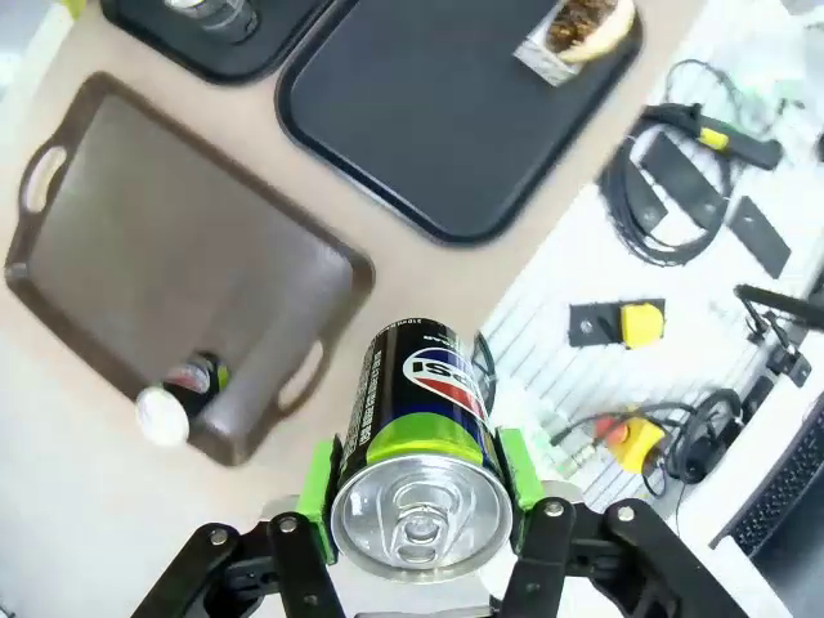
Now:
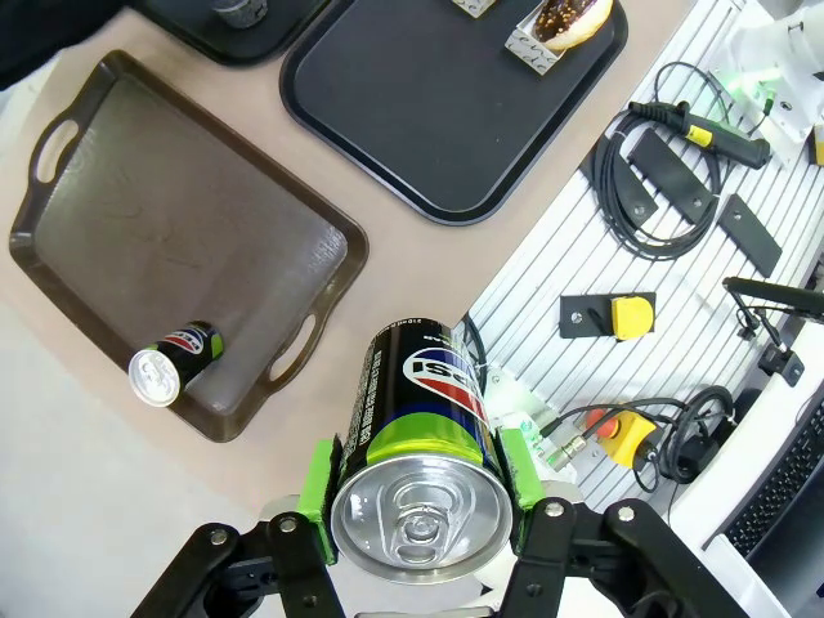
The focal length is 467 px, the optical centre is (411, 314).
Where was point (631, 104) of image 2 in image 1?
[642, 107]
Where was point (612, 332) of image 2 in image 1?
[621, 340]
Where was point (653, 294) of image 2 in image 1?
[662, 300]
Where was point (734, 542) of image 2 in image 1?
[739, 540]
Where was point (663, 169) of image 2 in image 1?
[674, 173]
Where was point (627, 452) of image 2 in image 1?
[636, 457]
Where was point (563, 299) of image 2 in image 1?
[572, 308]
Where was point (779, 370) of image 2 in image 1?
[787, 371]
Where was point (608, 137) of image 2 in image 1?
[618, 141]
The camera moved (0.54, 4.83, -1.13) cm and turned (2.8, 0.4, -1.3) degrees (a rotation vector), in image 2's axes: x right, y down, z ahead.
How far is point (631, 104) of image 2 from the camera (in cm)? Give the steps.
Same point in image 1: (642, 107)
Lens distortion: too large to triangulate
Depth ~ 57.1 cm
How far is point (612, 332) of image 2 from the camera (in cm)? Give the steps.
Same point in image 1: (621, 340)
Lens distortion: too large to triangulate
Depth ~ 62.3 cm
